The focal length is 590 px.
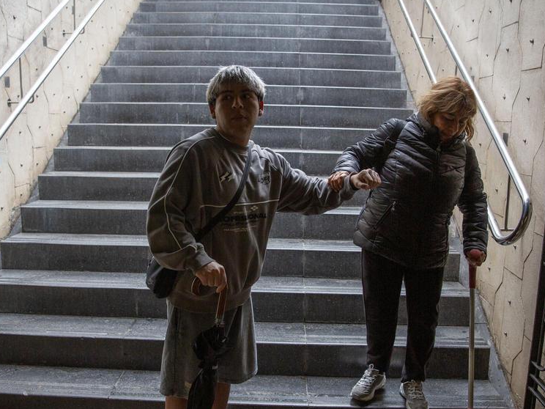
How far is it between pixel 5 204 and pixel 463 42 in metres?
2.99

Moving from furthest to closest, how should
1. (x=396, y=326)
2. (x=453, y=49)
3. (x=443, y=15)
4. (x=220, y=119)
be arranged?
(x=443, y=15)
(x=453, y=49)
(x=396, y=326)
(x=220, y=119)

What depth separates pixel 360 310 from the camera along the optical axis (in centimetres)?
309

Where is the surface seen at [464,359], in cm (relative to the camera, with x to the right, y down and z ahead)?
(92, 75, 283)

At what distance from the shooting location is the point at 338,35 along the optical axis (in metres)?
5.63

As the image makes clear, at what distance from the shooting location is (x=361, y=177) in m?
2.09

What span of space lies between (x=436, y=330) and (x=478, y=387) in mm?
364

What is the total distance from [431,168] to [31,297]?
7.15ft

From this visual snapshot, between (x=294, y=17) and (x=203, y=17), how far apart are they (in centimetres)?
92

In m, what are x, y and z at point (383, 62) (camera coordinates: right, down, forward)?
(0.97, -1.23, 5.21)

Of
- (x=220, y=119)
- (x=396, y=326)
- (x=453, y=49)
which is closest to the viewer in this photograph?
(x=220, y=119)

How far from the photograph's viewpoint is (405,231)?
2.35 meters

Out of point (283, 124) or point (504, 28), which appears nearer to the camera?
point (504, 28)

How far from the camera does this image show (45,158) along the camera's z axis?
4.11 metres

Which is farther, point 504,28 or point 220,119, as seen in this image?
point 504,28

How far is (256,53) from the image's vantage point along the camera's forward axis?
523 cm

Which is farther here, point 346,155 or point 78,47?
point 78,47

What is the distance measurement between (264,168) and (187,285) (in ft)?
1.62

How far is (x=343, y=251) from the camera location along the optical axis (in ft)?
10.9

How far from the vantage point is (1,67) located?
11.4 feet

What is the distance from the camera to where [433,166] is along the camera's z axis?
2307 mm

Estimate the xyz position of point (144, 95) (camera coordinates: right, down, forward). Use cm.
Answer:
(-104, -88, 479)

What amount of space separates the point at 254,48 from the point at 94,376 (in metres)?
3.57
